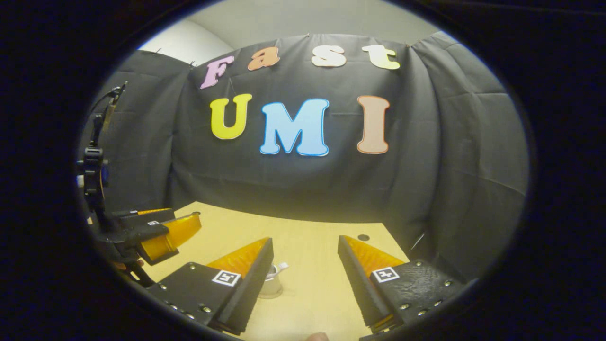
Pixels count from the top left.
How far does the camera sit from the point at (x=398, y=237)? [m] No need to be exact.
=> 0.59
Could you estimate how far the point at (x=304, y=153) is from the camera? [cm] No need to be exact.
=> 67
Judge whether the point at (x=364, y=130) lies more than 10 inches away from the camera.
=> Yes.
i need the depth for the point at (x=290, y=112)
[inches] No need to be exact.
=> 26
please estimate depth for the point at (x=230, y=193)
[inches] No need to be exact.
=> 32
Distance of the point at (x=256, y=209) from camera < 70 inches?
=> Yes.
